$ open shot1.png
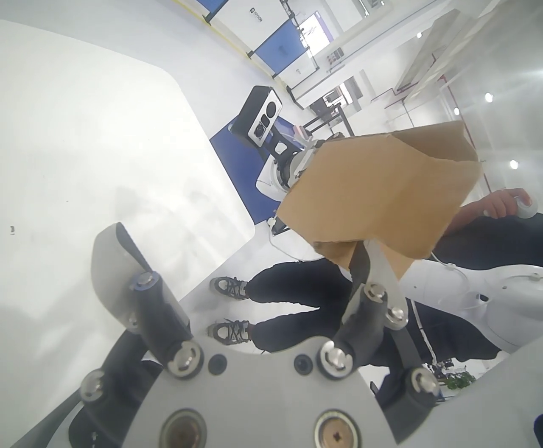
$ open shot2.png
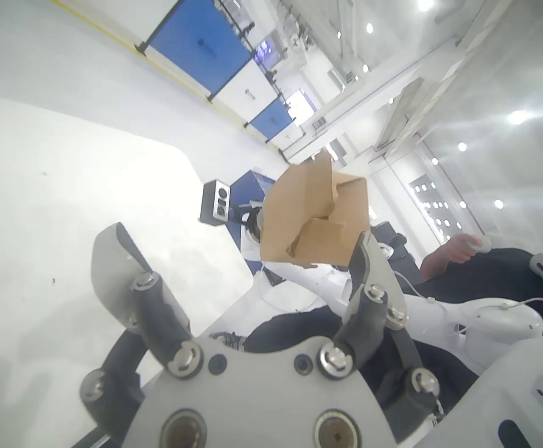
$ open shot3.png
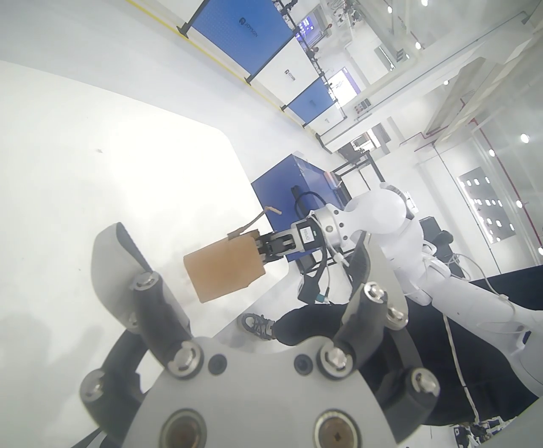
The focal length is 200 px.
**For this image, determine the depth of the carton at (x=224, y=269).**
0.321 metres.

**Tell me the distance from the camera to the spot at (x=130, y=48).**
1.656 metres.

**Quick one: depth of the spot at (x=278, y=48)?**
3.195 metres.

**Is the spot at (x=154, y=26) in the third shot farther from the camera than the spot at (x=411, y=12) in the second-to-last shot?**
No.

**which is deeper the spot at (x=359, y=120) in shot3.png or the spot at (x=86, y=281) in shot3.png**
The spot at (x=359, y=120) in shot3.png.

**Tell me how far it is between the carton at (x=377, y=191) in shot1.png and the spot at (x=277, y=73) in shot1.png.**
5.782 metres.

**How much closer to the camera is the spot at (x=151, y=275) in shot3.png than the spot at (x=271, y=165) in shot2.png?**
4.865 metres.

